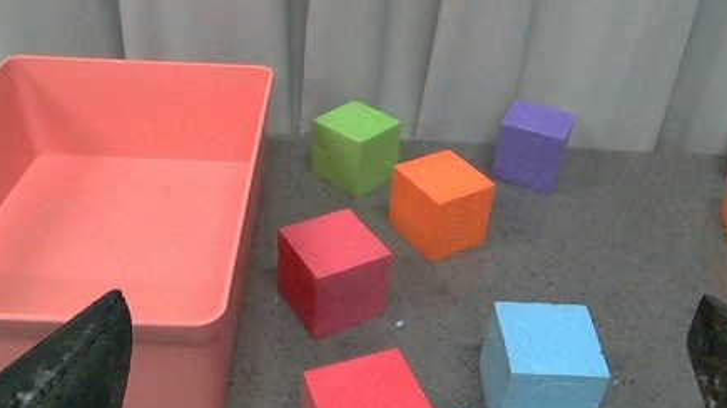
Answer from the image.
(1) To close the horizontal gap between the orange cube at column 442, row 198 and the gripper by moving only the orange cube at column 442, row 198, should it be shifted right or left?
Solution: left
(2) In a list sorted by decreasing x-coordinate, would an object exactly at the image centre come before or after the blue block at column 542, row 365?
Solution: after
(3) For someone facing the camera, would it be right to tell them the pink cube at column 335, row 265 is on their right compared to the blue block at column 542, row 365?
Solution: yes
